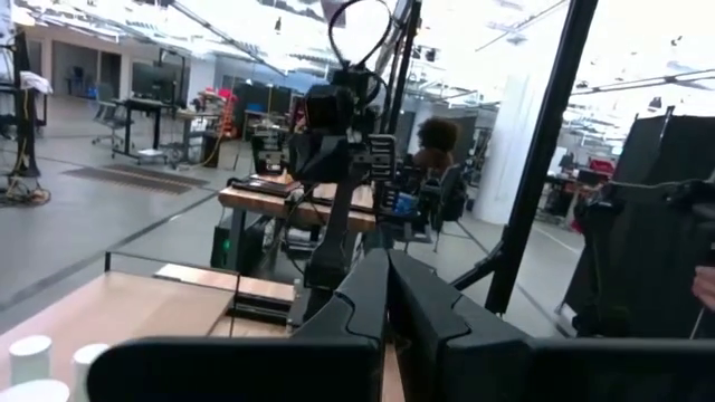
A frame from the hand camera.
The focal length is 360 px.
Operator: Compute the depth of the point at (x=103, y=70) in camera coordinates. A rough figure will do. Answer in a sentence.
Robot: The point at (x=103, y=70) appears at a camera distance of 16 ft.
Operator: depth of the point at (x=698, y=145)
A rough figure will do. Answer in a sentence.
Robot: In camera coordinates, the point at (x=698, y=145) has a depth of 7 ft.
Operator: Find the depth of the point at (x=525, y=20). A rough figure will do. Answer in a sentence.
Robot: Along the camera's viewing axis, the point at (x=525, y=20) is 13 ft out.
Operator: Which would the camera see as farther away: the point at (x=199, y=206) or the point at (x=530, y=356)? Answer in a sentence.
Robot: From the camera's viewpoint, the farther of the point at (x=199, y=206) and the point at (x=530, y=356) is the point at (x=199, y=206).
Operator: 4 ft — is the point at (x=301, y=246) closer than that to the camera?
Robot: No
Operator: distance the point at (x=301, y=246) and the point at (x=525, y=20)
A rough figure will do. Answer in a sentence.
Robot: The estimated distance from the point at (x=525, y=20) to the point at (x=301, y=246) is 12 ft.
Operator: depth from camera for the point at (x=115, y=150)
A rough figure will do. Answer in a sentence.
Robot: Looking through the camera, the point at (x=115, y=150) is about 16 ft away.
Operator: How far are the point at (x=698, y=145) and the point at (x=530, y=356) from each other? A rough figure will do. Answer in a sentence.
Robot: Going straight from the point at (x=698, y=145) to the point at (x=530, y=356) covers 10 ft.
